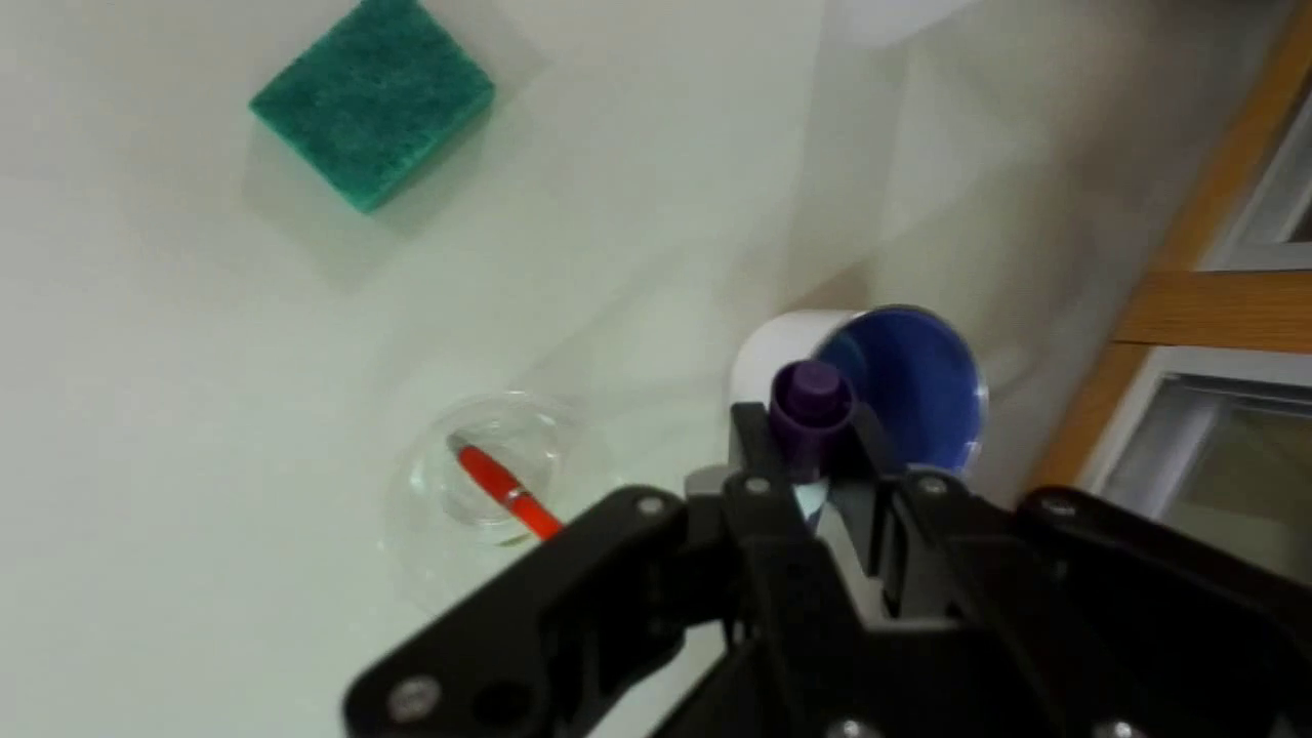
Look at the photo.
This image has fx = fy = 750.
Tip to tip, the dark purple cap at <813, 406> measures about 1 inch.
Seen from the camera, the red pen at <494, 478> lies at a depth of 13 inches.
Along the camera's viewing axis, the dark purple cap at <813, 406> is 6 inches out.
